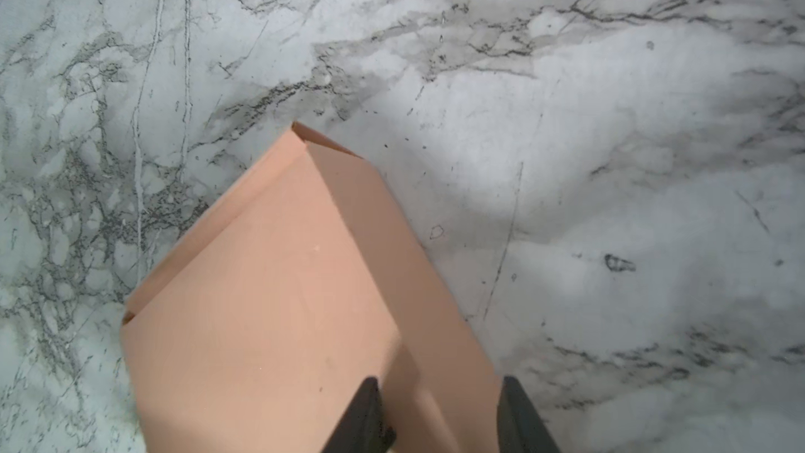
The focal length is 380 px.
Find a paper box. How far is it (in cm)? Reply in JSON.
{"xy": [296, 300], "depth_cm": 11.7}
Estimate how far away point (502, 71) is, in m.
0.15
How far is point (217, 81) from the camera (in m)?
0.22
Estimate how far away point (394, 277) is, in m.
0.12
